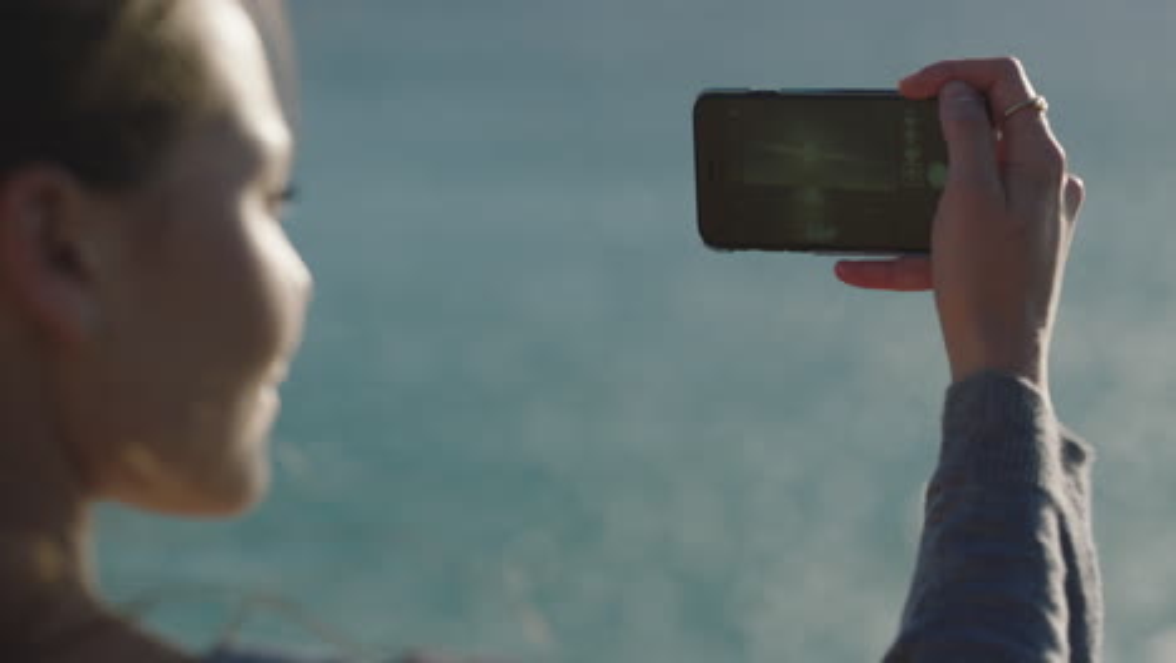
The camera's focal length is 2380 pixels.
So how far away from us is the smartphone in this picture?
approx. 97.1 cm
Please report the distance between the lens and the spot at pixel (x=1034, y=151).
approx. 81.7 cm
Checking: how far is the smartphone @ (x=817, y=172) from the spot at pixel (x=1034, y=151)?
approx. 16.5 cm
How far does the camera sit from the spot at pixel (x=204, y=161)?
approx. 61.8 cm
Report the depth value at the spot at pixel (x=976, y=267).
approx. 78.8 cm
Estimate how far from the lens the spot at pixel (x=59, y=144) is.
approx. 60.2 cm
